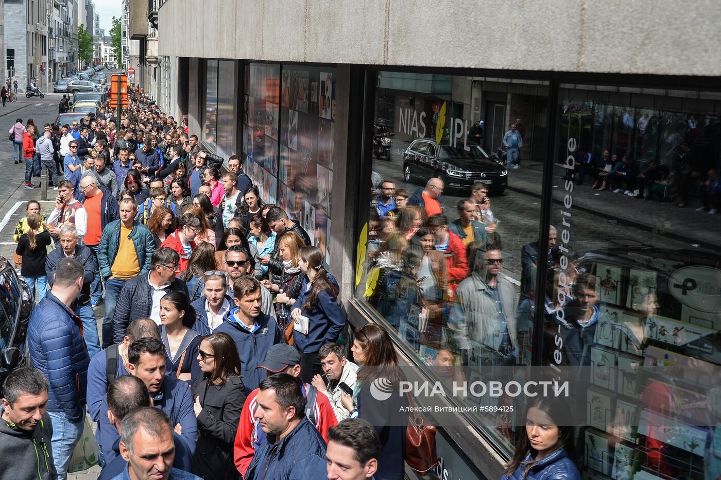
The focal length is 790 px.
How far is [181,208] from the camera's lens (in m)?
11.6

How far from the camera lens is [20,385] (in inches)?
174

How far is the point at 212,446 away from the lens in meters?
5.18

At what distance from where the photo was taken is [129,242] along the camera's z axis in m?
8.66

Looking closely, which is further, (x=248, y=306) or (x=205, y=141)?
(x=205, y=141)

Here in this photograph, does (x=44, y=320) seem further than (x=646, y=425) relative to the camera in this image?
Yes

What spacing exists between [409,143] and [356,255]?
1.96 metres

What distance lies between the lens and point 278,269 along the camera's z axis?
806 cm

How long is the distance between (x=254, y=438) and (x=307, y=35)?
435 centimetres

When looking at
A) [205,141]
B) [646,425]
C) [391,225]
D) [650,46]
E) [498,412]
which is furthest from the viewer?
[205,141]

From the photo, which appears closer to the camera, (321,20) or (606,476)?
(606,476)

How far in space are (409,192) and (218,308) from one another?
6.47ft

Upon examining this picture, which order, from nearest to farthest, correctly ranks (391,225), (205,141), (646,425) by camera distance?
(646,425) < (391,225) < (205,141)

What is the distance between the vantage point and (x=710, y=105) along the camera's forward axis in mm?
3412

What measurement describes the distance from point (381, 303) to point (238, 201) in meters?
4.10

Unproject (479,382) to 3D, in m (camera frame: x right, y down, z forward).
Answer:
(0.84, 1.01, 5.57)

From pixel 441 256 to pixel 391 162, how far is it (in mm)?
1532

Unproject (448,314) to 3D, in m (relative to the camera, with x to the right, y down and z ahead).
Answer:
(0.70, 0.59, 6.20)

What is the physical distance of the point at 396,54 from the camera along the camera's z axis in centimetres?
552

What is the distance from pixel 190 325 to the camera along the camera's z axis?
6168 millimetres

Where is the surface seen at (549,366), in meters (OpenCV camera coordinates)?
(1.11, 0.74, 4.61)

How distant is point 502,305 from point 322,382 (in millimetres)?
1347

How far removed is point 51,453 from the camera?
15.6 ft
